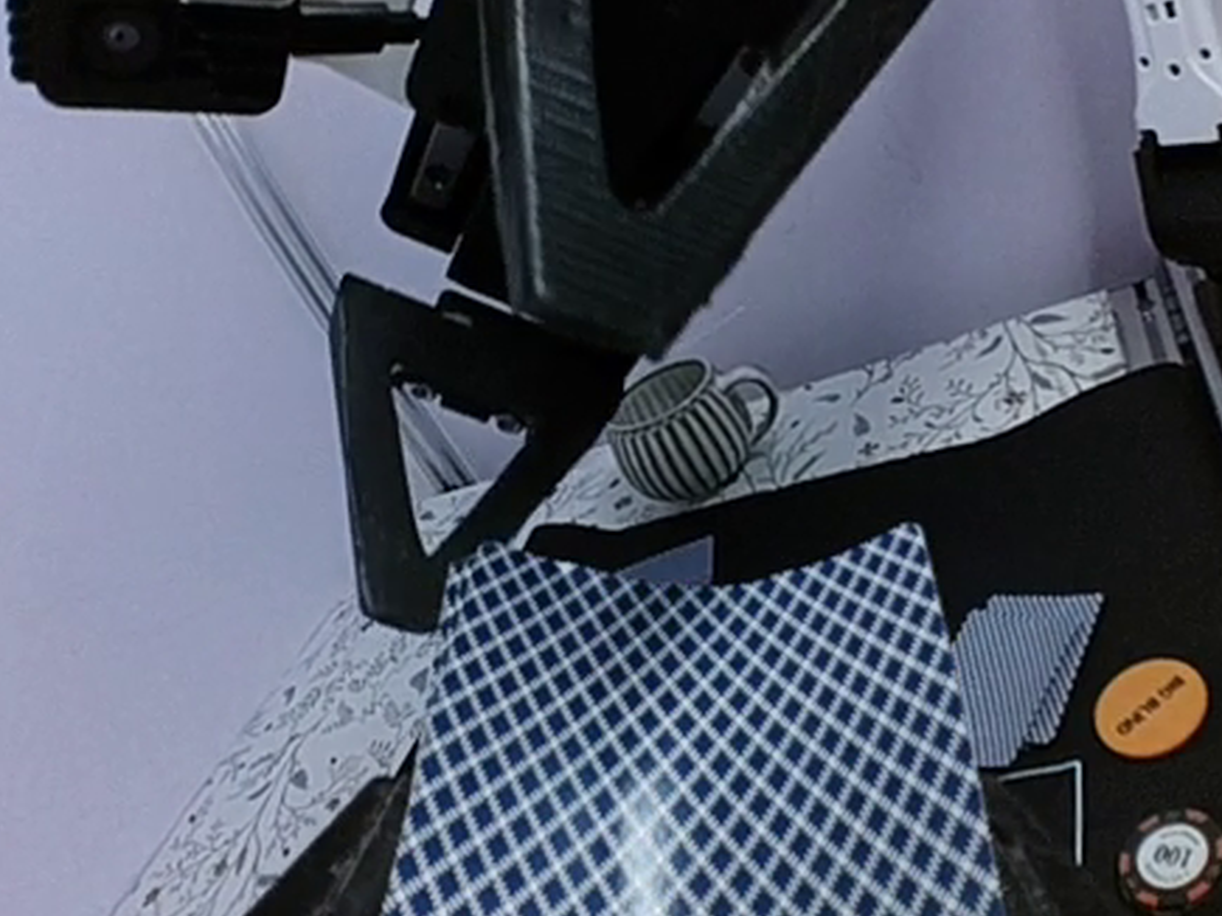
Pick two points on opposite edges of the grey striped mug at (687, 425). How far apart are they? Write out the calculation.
Actual size ≈ 10.1 cm
Edge pixels: (644, 492), (721, 374)
Apparent size = √((721 - 644)² + (492 - 374)²) = 141 px
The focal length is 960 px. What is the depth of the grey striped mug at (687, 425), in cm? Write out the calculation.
Depth = focal length · actual size / apparent size = 960 · 10.1 / 141 = 68.8 cm
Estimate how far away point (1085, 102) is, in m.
0.65
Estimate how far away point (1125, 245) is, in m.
0.69
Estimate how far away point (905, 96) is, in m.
0.69
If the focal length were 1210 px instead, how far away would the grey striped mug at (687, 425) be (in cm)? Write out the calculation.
Depth = focal length · actual size / apparent size = 1210 · 10.1 / 141 = 86.7 cm
